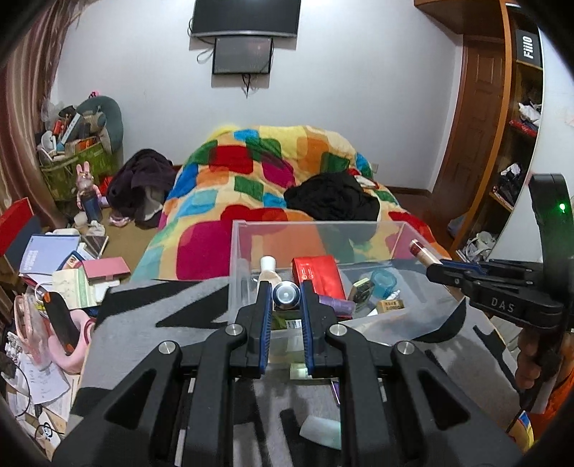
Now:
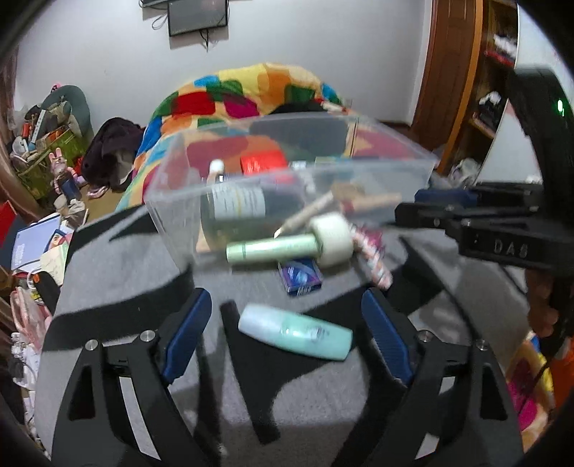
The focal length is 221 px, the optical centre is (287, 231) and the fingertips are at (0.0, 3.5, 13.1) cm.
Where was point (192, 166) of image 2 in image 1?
[243, 256]
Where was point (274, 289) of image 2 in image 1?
[326, 400]
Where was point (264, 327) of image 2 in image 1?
[322, 436]
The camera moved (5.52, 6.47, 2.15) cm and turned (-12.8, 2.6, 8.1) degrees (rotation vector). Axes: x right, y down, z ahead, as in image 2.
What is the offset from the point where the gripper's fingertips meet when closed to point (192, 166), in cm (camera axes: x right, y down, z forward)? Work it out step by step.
In image 1: (243, 256)
Lens distortion: too large to triangulate
Estimated depth ≈ 26.7 cm
Right of the camera ≈ -12.7 cm
Down from the camera ≈ -8.7 cm
From the fingertips = (right, down, depth) - fingertips = (-12.7, -8.7, 26.7) - (0.0, 3.5, 13.1) = (-12.7, -12.2, 13.6) cm
Between the fingers? no
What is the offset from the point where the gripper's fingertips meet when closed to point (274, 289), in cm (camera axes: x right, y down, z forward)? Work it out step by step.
In image 1: (326, 400)
Lens distortion: too large to triangulate
Estimated depth ≈ 16.3 cm
Right of the camera = (x - centre x) · depth / focal length = (274 - 287) · 16.3 / 221 = -1.0 cm
Down from the camera = (y - centre y) · depth / focal length = (289 - 231) · 16.3 / 221 = 4.3 cm
From the fingertips = (right, down, depth) - fingertips = (-1.0, 4.3, 16.3) - (0.0, 3.5, 13.1) = (-1.0, 0.8, 3.2) cm
Between the fingers? no
